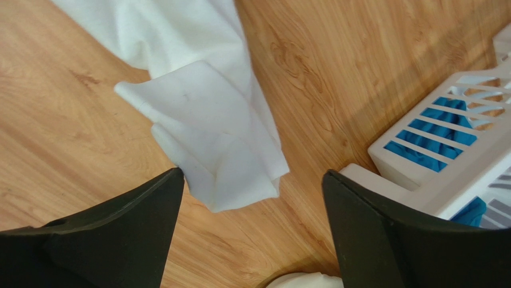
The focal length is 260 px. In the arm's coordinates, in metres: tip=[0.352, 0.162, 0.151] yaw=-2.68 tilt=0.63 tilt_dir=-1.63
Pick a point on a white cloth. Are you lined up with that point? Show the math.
White cloth: at (176, 38)
Where the gripper would land if lowered vertically: (208, 119)
Error right in the image ≈ -0.028 m
Error up in the image ≈ 0.076 m
Image right, in the arm's axes = (cos(yaw), sin(yaw)) = (cos(-2.68), sin(-2.68)) = (-0.895, -0.445)
Image up, in the arm's axes = (-sin(yaw), cos(yaw)) = (0.445, -0.895)
Move = error right · image right + error up · image up = -0.028 · (-0.895, -0.445) + 0.076 · (0.445, -0.895) = (0.059, -0.056) m
Target = tip + move = (0.352, 0.162) + (0.059, -0.056) = (0.411, 0.106) m
Distance to move = √(0.059² + (-0.056)²) = 0.081 m
Lined up (within 0.02 m)? 0.081 ≥ 0.02, so no
